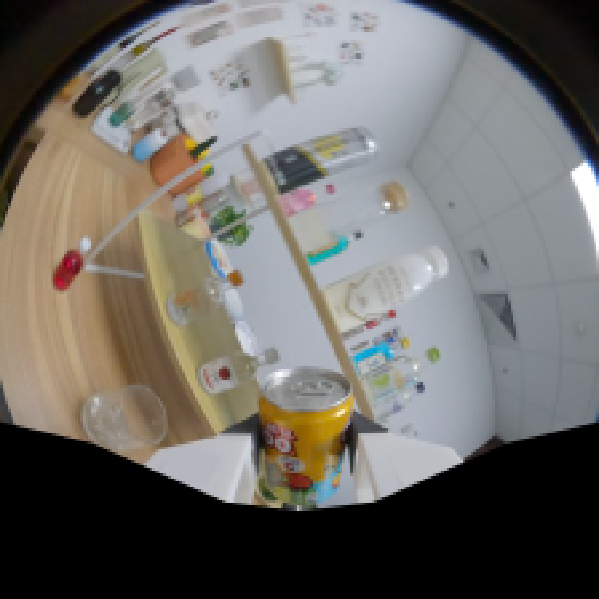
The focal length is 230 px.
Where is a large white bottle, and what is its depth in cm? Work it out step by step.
Location: (394, 284)
Edge pixels: (377, 262), (397, 303)
Span in pixels = sqrt((397 - 377)**2 + (303 - 262)**2) = 46 px
Real span ~ 4.7 cm
Distance = focal length * real span / span in pixels = 230 * 4.7 / 46 = 23.5 cm
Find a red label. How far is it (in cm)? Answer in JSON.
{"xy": [228, 375], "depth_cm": 23.8}
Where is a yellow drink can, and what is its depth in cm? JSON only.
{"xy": [306, 434], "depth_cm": 9.3}
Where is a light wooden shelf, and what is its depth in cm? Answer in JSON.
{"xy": [300, 255], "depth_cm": 21.6}
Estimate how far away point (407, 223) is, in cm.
199.9
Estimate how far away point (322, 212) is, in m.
0.24
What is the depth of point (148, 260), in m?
0.24
